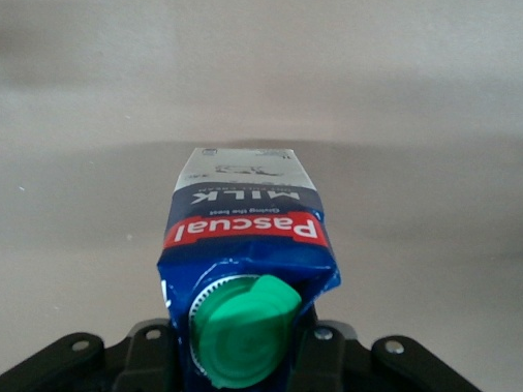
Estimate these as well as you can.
Looking at this photo, what's the depth of the green cap?
A) 12 cm B) 25 cm C) 6 cm
A
Would a ruler show the green cap as wider than 7 cm?
A) Yes B) No
B
